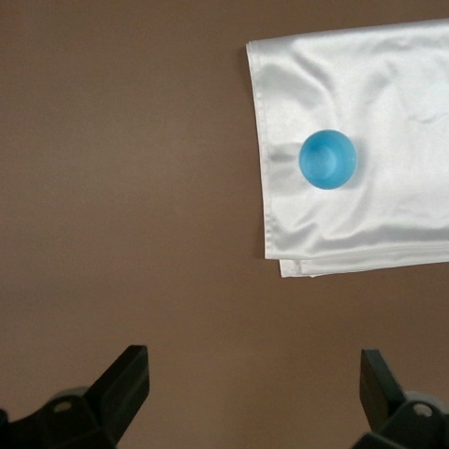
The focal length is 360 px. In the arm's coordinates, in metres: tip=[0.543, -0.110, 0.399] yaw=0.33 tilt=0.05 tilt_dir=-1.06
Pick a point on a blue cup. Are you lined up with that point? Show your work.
Blue cup: pixel (327, 153)
Going straight down, the gripper lands at: (269, 235)
Offset right in the image: about 0.077 m
Offset up in the image: about 0.114 m
Image right, in the arm's axes = (cos(yaw), sin(yaw)) = (cos(0.33), sin(0.33)) = (0.946, 0.324)
Image up, in the arm's axes = (-sin(yaw), cos(yaw)) = (-0.324, 0.946)
Move = offset right * image right + offset up * image up = 0.077 * (0.946, 0.324) + 0.114 * (-0.324, 0.946) = (0.036, 0.133) m
Target = tip + move = (0.543, -0.110) + (0.036, 0.133) = (0.579, 0.023) m
Length of the move = sqrt(0.036^2 + 0.133^2) = 0.138 m
Lined up (within 0.02 m)? 0.138 >= 0.02, so no
